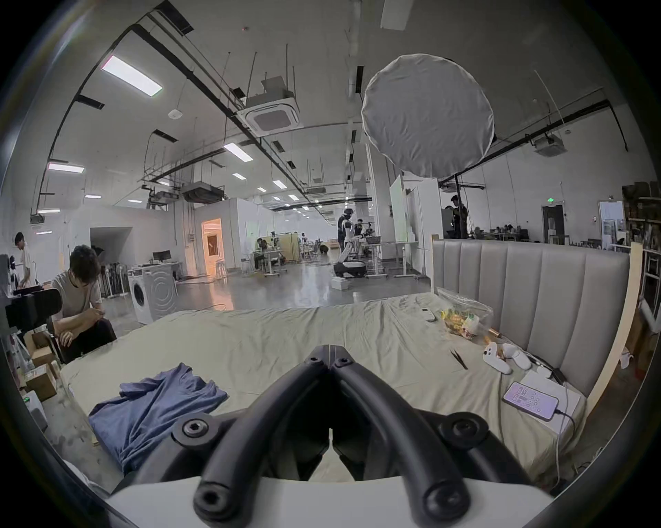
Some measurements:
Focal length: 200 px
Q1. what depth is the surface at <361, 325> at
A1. That's 2.9 feet.

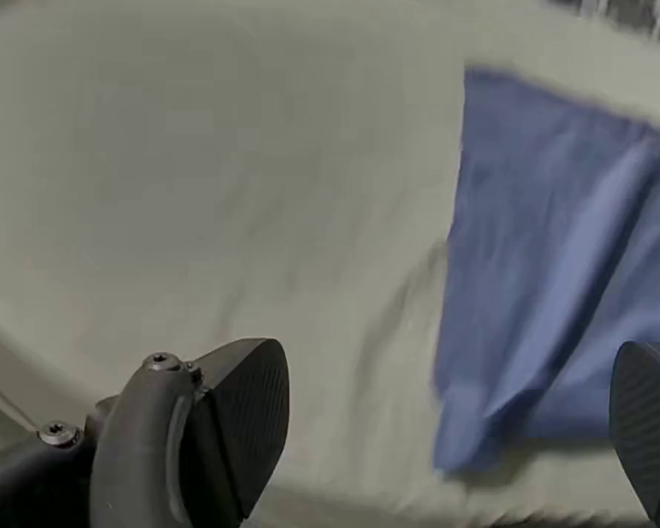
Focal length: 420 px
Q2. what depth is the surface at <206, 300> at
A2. That's 0.8 feet.

